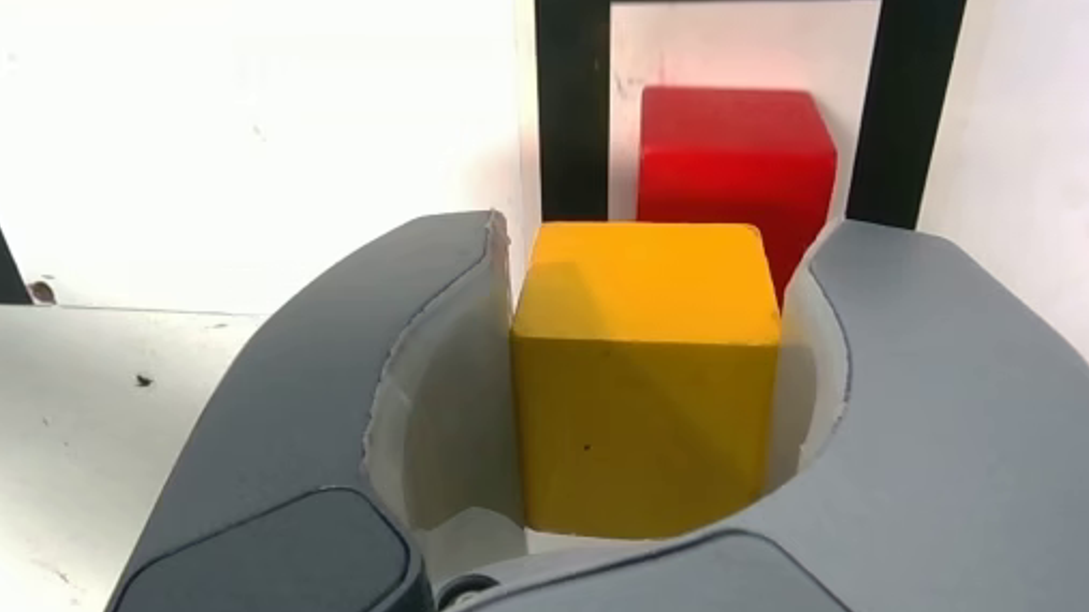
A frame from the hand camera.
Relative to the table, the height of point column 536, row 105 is 0 cm.
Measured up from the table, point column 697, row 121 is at 2 cm.
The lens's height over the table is 21 cm.
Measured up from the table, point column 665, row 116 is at 2 cm.
